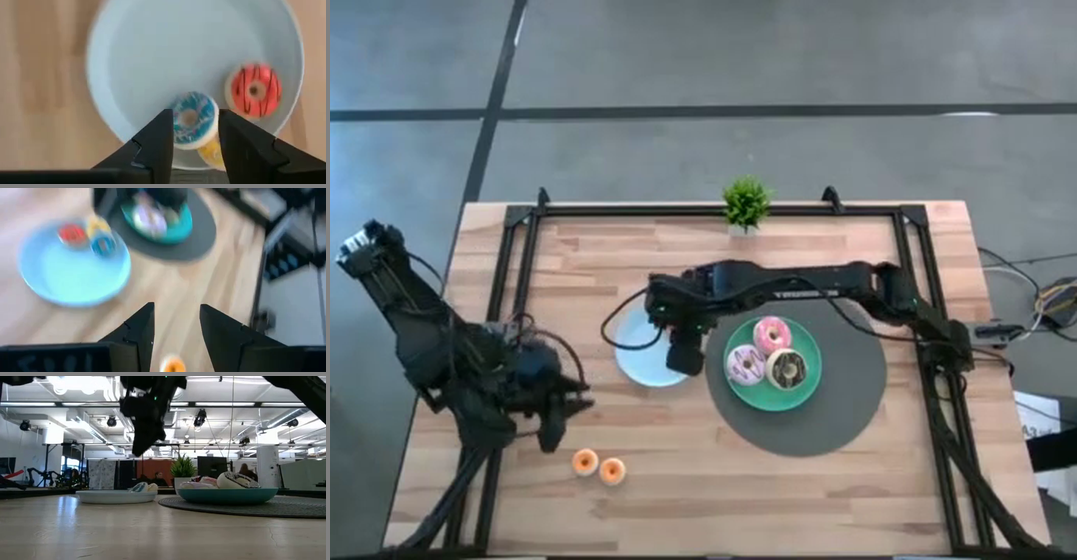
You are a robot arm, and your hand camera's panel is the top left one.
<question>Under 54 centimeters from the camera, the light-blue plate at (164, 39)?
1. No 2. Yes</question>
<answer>2.</answer>
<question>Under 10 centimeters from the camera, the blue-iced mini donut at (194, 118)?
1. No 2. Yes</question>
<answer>1.</answer>
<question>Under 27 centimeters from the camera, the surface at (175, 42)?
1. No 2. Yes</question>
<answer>2.</answer>
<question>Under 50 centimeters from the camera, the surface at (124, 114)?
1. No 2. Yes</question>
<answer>2.</answer>
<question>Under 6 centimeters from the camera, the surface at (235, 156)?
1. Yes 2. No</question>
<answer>2.</answer>
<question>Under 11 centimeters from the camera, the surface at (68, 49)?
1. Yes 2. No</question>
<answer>2.</answer>
